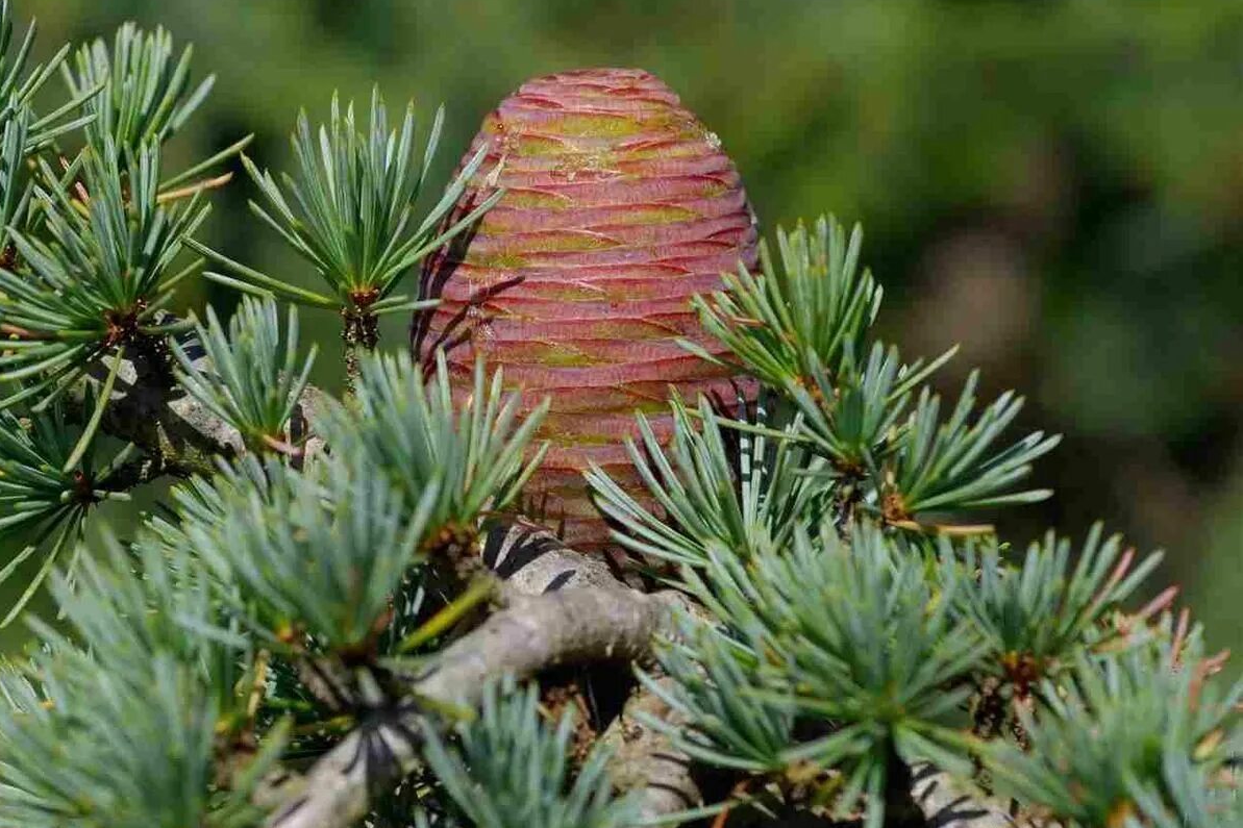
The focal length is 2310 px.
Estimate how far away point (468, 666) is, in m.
0.304
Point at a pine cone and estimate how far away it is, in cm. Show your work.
Pixel: (590, 270)
Opposite edges: (567, 537), (614, 69)
Apparent span = √((614 - 567)² + (537 - 69)²) = 470 px
Actual span ≈ 7.7 cm
Distance = focal length × actual span / apparent span = 2310 × 7.7 / 470 = 37.8 cm
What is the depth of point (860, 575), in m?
0.313
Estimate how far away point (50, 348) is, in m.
0.348
